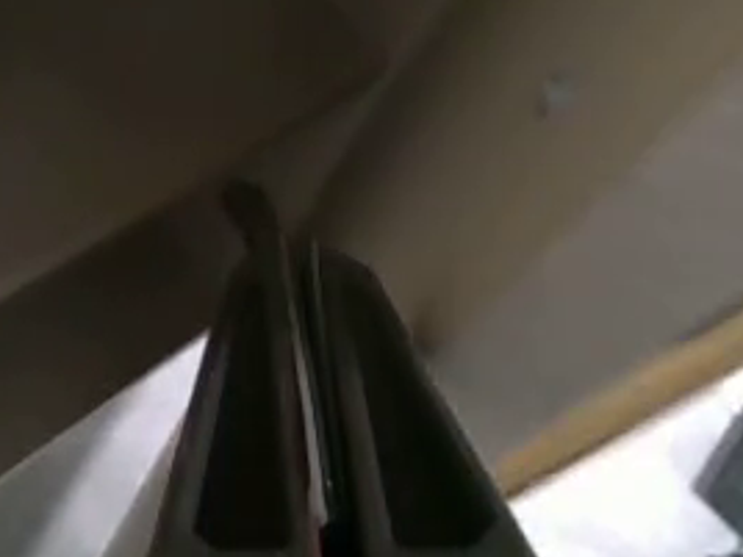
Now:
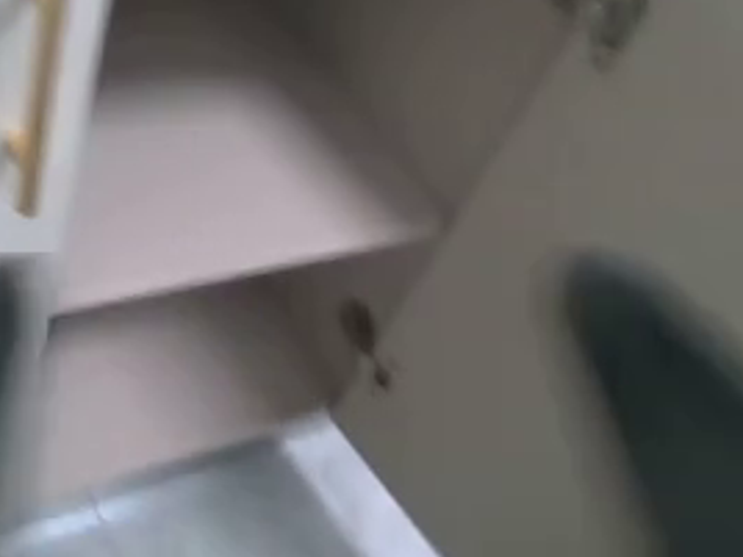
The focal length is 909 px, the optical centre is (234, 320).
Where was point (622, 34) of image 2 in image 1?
out of view
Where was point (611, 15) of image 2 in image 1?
out of view
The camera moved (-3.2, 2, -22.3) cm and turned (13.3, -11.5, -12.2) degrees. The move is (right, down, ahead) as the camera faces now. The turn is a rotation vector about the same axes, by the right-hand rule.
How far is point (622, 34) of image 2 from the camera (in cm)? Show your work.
In image 1: out of view, so can't triangulate
Depth by eye ≈ 62.6 cm
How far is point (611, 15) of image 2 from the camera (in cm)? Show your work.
In image 1: out of view, so can't triangulate
Depth by eye ≈ 62.7 cm
